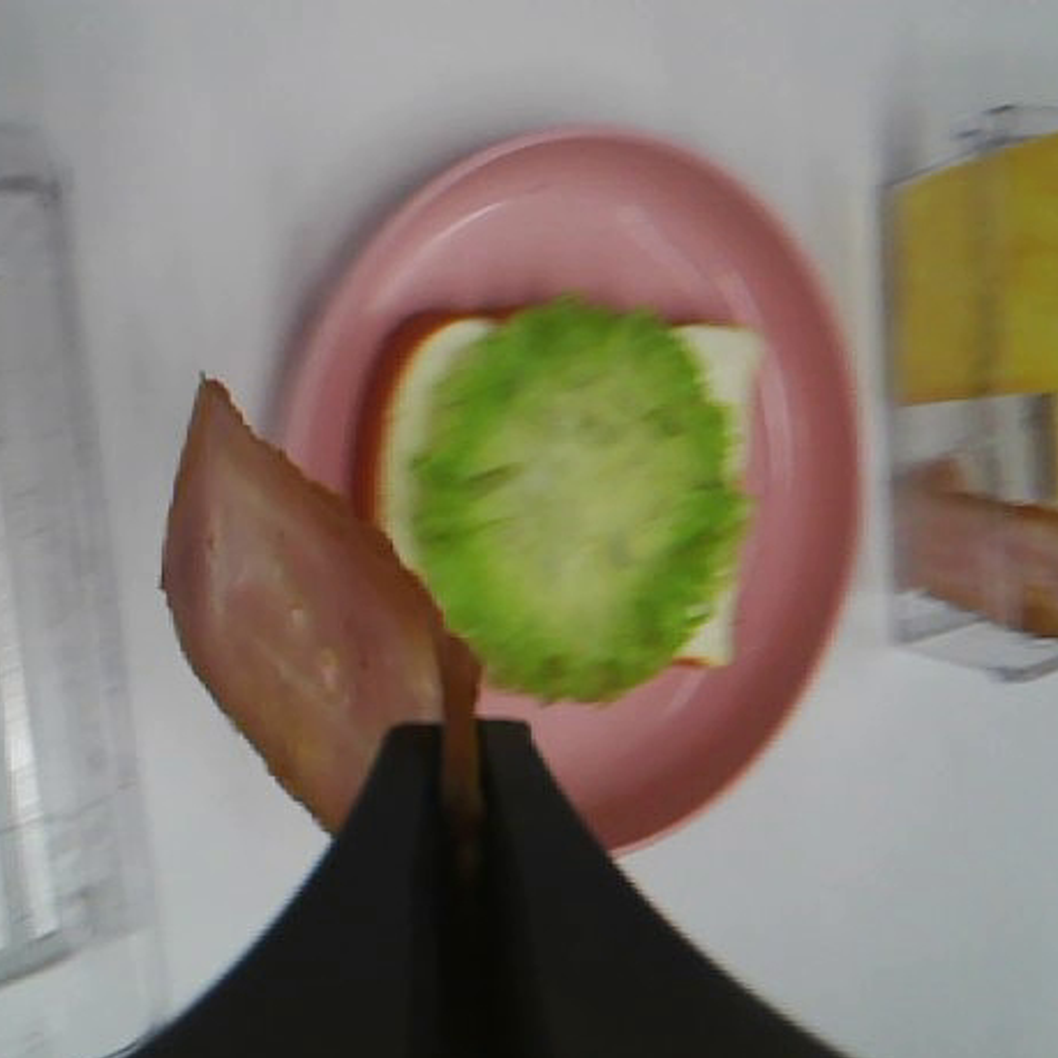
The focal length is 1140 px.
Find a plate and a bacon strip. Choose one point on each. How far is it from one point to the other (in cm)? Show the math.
Plate: at (617, 218), depth ≈ 35.5 cm
Bacon strip: at (1042, 571), depth ≈ 38.2 cm
Gap across the image ≈ 18.3 cm
Depth gap = 38.2 − 35.5 = 2.7 cm
Distance = √(gap across the image² + depth gap²) = √(18.3² + 2.7²) = 18.5 cm
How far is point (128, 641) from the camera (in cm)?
29.5
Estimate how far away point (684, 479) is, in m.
0.35
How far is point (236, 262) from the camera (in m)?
0.31
